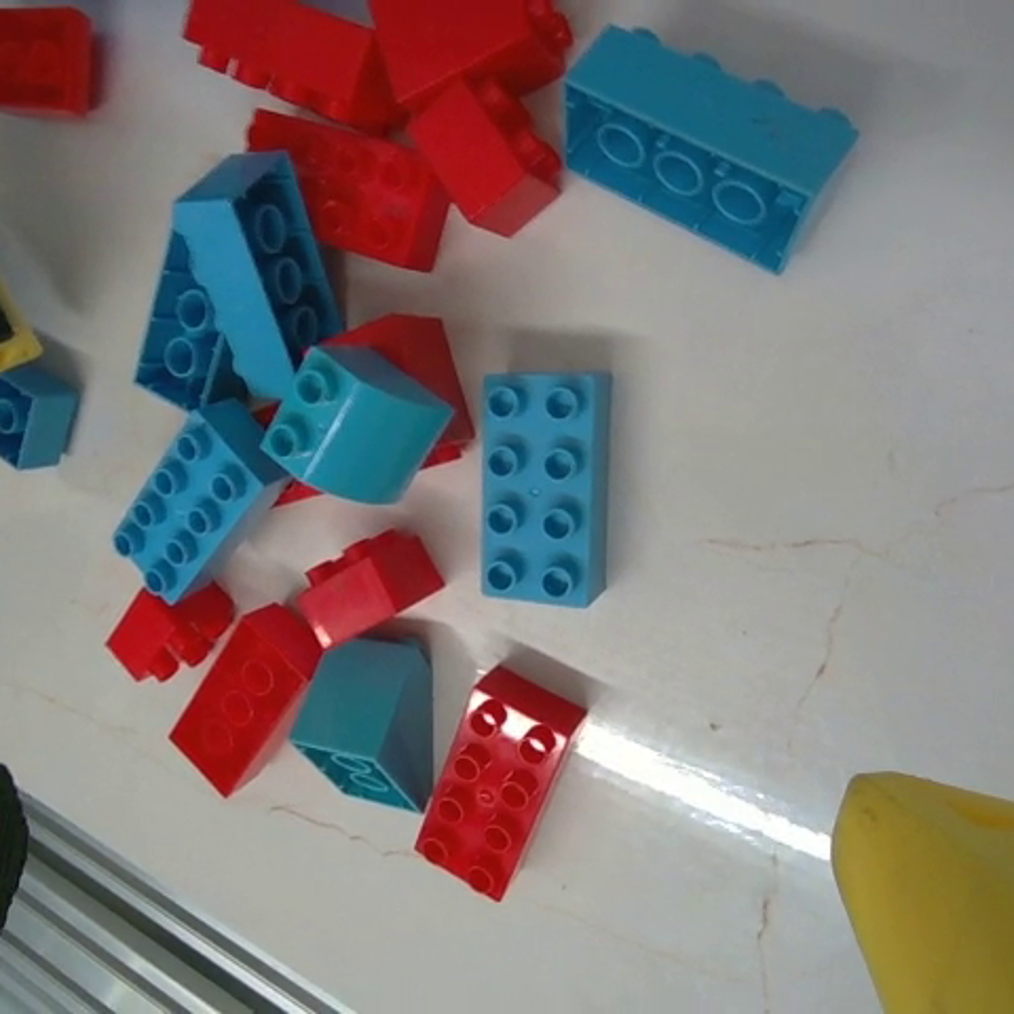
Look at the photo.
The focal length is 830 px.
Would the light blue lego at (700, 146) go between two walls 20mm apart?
Nope.
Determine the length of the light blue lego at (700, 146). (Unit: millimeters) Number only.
63
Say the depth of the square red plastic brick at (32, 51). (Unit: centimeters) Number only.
28
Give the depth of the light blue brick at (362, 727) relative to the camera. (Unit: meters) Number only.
0.25
